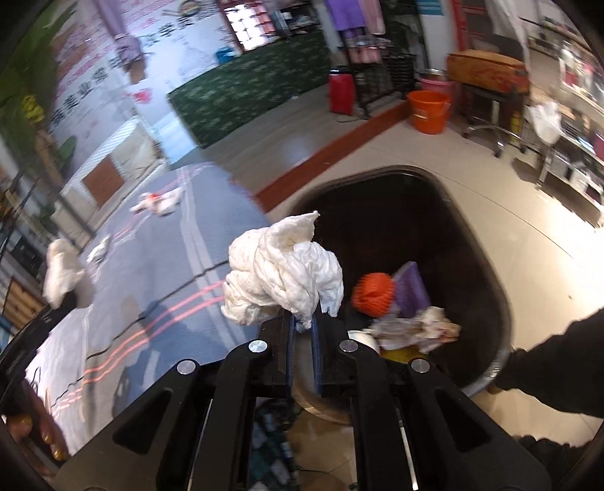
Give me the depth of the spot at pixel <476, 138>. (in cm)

115.8

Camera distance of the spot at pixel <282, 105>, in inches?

86.0

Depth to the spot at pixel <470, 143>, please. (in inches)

45.0

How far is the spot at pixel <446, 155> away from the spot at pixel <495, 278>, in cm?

133.0

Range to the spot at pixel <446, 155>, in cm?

114.4

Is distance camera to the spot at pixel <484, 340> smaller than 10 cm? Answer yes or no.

No

